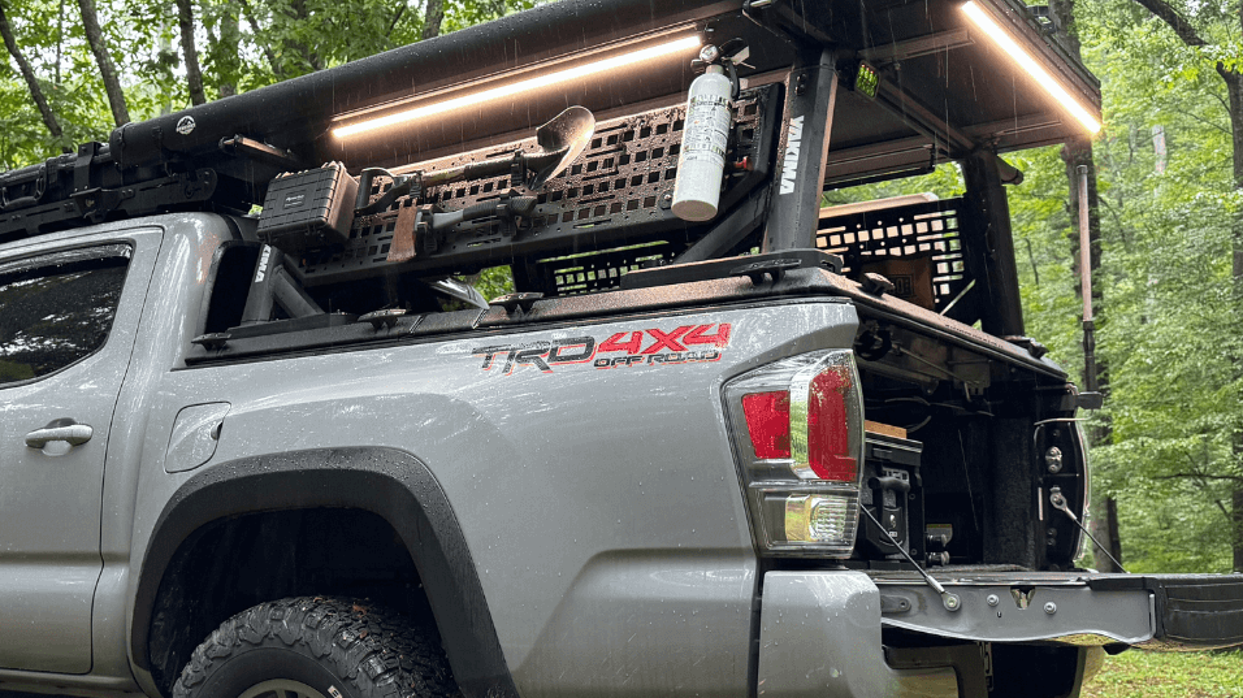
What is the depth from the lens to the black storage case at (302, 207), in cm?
395.7
